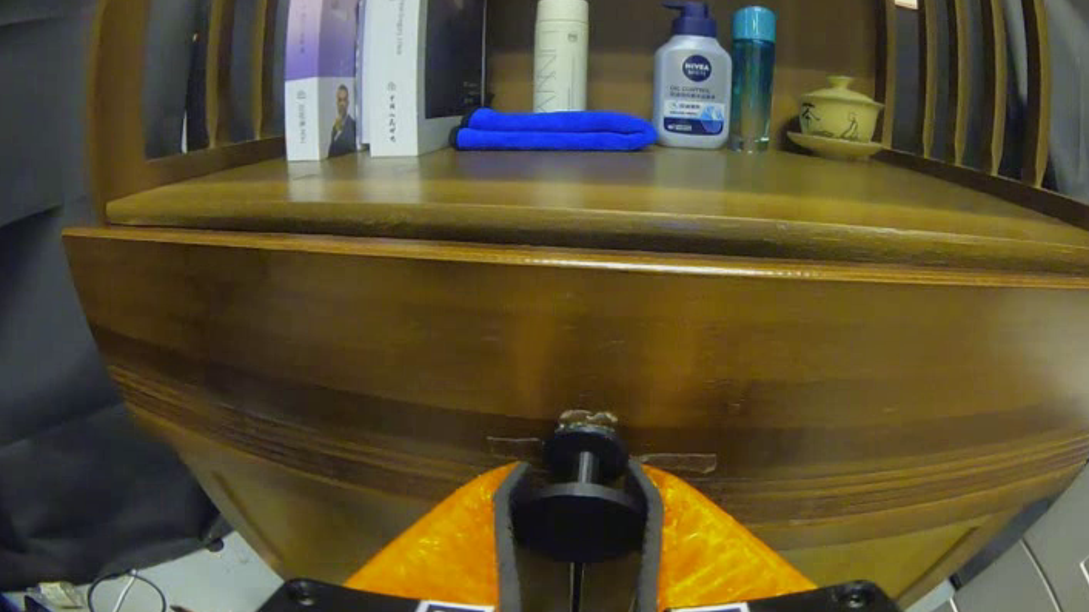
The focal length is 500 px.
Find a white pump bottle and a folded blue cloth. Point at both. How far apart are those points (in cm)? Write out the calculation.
White pump bottle: pixel (561, 31), depth ≈ 35.7 cm
Folded blue cloth: pixel (555, 130), depth ≈ 32.9 cm
Difference across the image ≈ 10.9 cm
Depth difference = 35.7 - 32.9 = 2.8 cm
Distance = √(difference across the image² + depth difference²) = √(10.9² + 2.8²) = 11.3 cm
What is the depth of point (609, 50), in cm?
45.4
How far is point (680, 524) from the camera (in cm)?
10.7
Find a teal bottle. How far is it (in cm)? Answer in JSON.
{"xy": [752, 74], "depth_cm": 36.2}
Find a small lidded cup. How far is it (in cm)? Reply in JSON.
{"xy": [838, 116], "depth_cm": 37.4}
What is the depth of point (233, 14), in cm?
23.4
